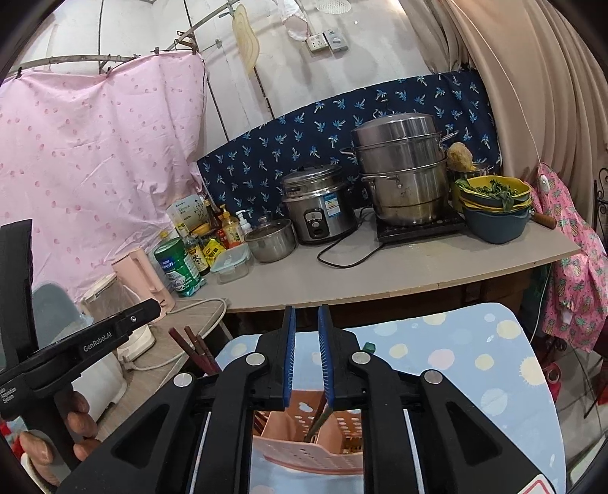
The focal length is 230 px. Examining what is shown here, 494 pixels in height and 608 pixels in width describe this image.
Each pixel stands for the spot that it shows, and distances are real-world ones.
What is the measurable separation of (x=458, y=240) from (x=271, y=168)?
84.8cm

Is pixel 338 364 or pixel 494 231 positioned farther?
pixel 494 231

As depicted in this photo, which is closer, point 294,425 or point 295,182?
point 294,425

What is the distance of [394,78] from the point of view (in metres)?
0.797

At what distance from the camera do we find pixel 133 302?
0.562 metres

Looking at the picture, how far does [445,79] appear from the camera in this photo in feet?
2.072

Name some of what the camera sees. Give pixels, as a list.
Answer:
- green chopstick (319, 414)

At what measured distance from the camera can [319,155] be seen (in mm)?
956

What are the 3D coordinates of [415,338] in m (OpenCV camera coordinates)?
(0.208, 0.158, 0.392)

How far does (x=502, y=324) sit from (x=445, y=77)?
3.078 feet

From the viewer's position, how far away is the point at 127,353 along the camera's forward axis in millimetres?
457

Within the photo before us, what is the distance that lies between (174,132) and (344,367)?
3.975ft

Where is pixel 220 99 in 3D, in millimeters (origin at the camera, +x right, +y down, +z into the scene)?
(-463, -844, 1009)

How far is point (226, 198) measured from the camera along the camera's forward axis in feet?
3.910

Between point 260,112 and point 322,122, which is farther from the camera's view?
point 260,112

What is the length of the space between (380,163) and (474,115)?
0.542 meters

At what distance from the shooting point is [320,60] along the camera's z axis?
827 millimetres

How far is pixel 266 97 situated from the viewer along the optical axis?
3.182 ft
